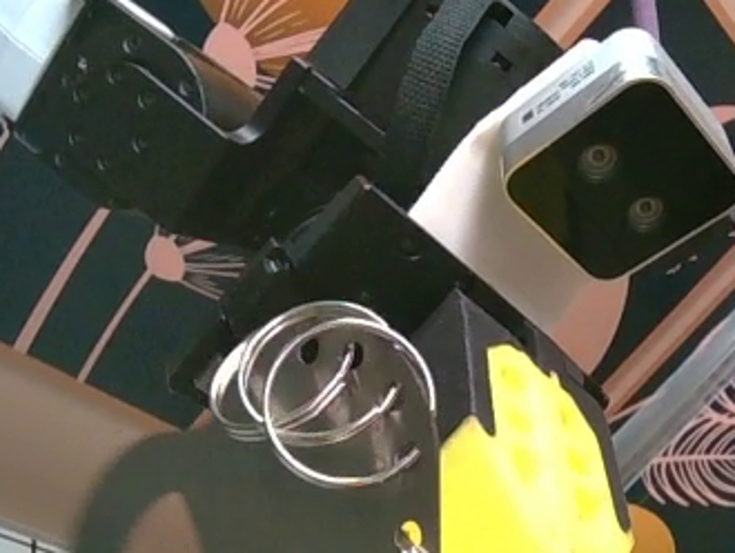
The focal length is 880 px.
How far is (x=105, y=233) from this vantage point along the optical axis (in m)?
0.740

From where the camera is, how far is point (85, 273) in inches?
29.52

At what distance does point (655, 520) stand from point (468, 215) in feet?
2.729

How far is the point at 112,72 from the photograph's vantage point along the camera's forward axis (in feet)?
0.956

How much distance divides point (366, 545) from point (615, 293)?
792 millimetres

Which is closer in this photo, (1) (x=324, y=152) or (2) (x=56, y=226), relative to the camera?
(1) (x=324, y=152)

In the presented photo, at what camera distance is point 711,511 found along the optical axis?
0.887 metres

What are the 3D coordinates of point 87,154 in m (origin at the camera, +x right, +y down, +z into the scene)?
(-0.086, -0.037, 0.293)

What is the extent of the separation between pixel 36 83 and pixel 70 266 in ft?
1.526

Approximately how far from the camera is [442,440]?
15.4 cm

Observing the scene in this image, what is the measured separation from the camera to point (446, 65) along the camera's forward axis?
0.848ft

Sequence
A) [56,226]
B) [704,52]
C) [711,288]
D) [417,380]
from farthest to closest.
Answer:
[711,288]
[704,52]
[56,226]
[417,380]

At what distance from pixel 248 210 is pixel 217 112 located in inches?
1.27

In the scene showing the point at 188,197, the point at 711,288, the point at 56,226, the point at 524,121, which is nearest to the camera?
the point at 524,121

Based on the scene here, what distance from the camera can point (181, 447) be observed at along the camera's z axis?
0.840 metres

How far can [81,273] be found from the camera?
0.749 metres

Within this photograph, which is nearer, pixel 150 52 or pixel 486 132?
pixel 486 132

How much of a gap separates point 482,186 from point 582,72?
1.37 inches

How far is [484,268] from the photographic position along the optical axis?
0.692 ft

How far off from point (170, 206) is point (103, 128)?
0.033 meters

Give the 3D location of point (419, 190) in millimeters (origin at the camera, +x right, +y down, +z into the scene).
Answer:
(16, -25, 264)

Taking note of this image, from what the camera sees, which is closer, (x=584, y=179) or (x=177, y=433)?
(x=584, y=179)

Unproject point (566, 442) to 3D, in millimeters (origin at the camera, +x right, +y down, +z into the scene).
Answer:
(42, 35, 180)
